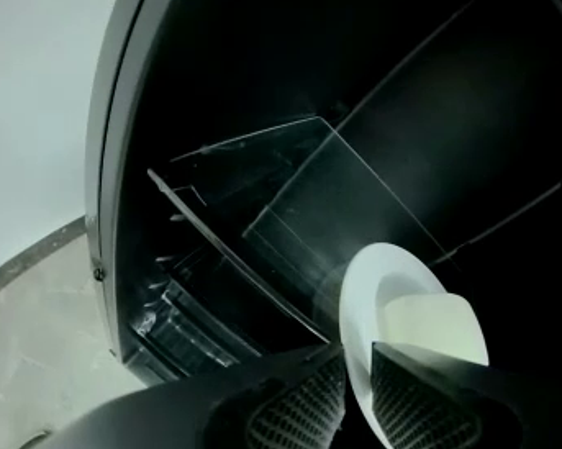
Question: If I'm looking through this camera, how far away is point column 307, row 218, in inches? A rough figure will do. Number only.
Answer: 16

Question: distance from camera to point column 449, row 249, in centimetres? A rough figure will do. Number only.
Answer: 33

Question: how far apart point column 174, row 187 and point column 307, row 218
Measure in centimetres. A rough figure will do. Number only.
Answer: 32

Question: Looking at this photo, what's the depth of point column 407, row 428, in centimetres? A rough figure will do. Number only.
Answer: 7

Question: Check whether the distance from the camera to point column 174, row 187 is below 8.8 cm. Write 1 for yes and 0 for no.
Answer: 0

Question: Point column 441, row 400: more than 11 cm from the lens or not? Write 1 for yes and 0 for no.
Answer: 0

